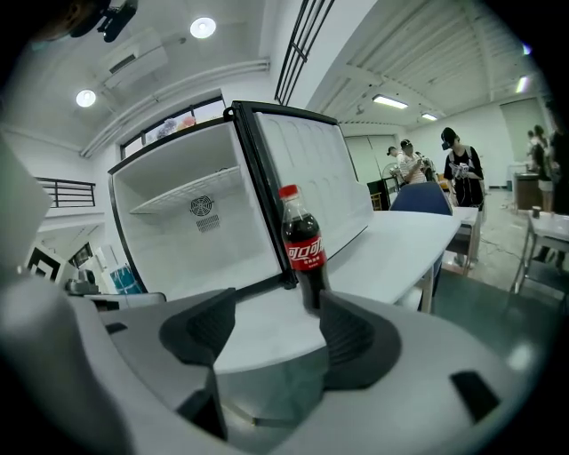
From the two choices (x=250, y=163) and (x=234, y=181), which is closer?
(x=250, y=163)

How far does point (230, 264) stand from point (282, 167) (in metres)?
0.413

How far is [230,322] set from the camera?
80 millimetres

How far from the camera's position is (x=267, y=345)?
7.91 inches

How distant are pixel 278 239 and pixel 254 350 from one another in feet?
0.763

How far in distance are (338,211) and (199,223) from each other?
0.498m

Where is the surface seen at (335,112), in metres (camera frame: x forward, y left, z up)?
(2.518, -1.365, 2.767)

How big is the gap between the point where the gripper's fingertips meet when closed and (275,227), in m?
0.198

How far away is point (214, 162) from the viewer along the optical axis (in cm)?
42.2

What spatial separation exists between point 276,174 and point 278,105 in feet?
0.743

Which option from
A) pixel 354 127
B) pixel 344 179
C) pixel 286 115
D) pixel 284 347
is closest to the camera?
pixel 284 347

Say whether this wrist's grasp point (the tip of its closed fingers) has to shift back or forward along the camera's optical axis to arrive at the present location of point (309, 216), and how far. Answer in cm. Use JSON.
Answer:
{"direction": "forward", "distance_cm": 9.3}

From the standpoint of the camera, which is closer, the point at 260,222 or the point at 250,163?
the point at 250,163

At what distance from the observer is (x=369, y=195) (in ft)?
1.455

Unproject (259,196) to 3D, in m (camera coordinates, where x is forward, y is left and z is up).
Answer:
(0.324, 0.049, 0.074)

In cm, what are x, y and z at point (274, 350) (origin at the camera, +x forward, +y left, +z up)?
(18.7, 0.8, -21.8)

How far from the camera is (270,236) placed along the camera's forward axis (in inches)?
13.32

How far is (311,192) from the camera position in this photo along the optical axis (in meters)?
0.345

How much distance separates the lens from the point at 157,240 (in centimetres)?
37.4

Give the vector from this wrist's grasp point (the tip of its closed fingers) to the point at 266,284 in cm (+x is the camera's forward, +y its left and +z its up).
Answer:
(24.1, 2.8, -10.4)

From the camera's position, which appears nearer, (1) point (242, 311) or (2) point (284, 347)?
(2) point (284, 347)

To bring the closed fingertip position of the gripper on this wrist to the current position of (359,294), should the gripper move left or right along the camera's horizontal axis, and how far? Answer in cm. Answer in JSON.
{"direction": "right", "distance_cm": 17.9}

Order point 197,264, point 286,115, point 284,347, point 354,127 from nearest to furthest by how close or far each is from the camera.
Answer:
point 284,347 < point 286,115 < point 197,264 < point 354,127

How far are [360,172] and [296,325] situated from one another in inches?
182.59

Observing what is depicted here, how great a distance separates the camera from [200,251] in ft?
1.584

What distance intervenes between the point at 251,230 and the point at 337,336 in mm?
478

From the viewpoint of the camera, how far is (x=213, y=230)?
19.35 inches
